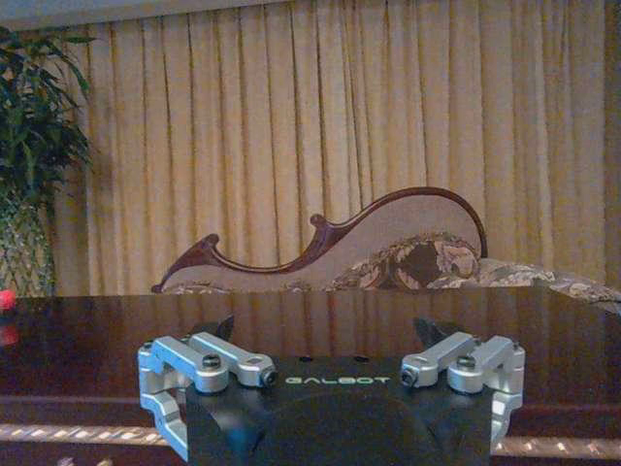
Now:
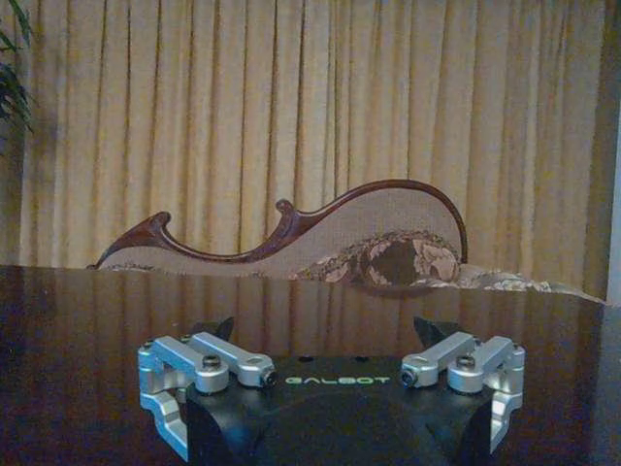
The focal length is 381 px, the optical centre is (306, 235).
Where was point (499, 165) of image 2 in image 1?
[513, 162]
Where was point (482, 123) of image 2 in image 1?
[494, 124]
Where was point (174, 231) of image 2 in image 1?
[222, 250]
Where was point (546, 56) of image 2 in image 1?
[550, 55]
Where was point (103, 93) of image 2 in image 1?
[148, 133]
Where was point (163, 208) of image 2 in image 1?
[210, 230]
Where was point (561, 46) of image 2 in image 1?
[564, 43]
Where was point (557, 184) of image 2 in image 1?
[572, 174]
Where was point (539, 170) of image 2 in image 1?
[553, 162]
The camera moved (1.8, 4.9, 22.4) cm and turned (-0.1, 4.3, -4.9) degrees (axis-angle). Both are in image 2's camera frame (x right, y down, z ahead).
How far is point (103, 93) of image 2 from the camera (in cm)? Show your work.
Match in image 1: (148, 133)
Lens distortion: small
Corrected for the turn = (148, 133) rotated by (0.1, -4.3, 4.9) degrees = (123, 114)
Disparity in y = 114 - 93 = 21 px
Pixels from centre = 114 - 235 = -121 px
Depth = (focal length * move down - pixels from centre * move ahead) / disparity = (381 * 4.9 - (-121) * 22.4) / 21 = (1866.9 - (-2710.4)) / 21 = 4577.3 / 21 = 218.0 cm
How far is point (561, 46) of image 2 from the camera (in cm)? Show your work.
Match in image 1: (564, 43)
Lens distortion: small
Corrected for the turn = (564, 43) rotated by (0.1, -4.3, 4.9) degrees = (539, 72)
Disparity in y = 72 - 46 = 26 px
Pixels from centre = 72 - 235 = -163 px
Depth = (focal length * move down - pixels from centre * move ahead) / disparity = (381 * 4.9 - (-163) * 22.4) / 26 = (1866.9 - (-3651.2)) / 26 = 5518.1 / 26 = 212.2 cm
